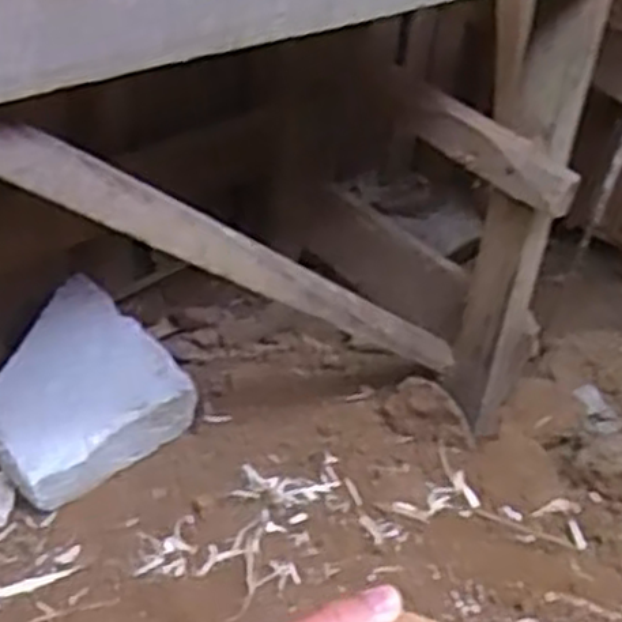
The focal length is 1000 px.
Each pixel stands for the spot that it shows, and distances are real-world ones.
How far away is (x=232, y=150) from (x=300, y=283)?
39.3cm

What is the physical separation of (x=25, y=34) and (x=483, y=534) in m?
0.683

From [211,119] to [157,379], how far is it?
0.961ft

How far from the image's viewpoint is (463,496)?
1.017m

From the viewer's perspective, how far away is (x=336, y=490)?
1005 mm

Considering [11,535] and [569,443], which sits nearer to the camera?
[11,535]

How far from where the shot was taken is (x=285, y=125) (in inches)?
45.71

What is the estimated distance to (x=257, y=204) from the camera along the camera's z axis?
1.278 m

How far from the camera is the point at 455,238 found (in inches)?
51.13

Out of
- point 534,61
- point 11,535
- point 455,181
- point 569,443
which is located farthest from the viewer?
point 455,181

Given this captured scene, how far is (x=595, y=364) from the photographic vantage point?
45.99 inches

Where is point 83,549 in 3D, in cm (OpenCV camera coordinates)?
(-21.5, 22.4, 94.0)

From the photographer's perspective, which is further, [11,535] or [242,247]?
[11,535]

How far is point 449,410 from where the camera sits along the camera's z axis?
107.0 cm

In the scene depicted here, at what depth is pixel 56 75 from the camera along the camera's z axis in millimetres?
507

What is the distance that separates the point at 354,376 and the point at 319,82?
338mm

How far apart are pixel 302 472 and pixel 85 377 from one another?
24.6 cm

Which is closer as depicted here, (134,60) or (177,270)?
(134,60)

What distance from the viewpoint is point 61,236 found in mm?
1063

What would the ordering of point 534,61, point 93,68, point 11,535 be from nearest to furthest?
point 93,68 → point 534,61 → point 11,535

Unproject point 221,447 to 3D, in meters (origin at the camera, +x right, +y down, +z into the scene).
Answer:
(-0.096, 0.145, 1.068)

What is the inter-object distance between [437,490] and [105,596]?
1.133 ft

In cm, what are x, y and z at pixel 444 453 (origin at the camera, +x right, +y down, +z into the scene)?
(13.8, 14.8, 105.2)
